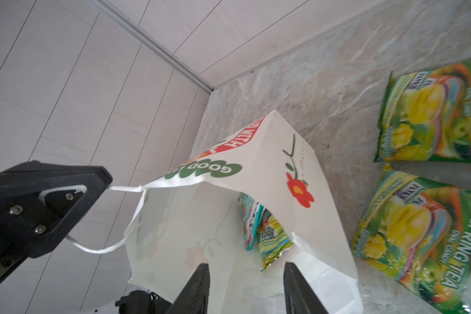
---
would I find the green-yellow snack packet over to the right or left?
right

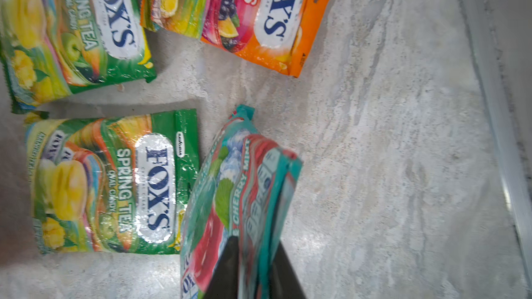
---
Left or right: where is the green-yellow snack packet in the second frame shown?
left

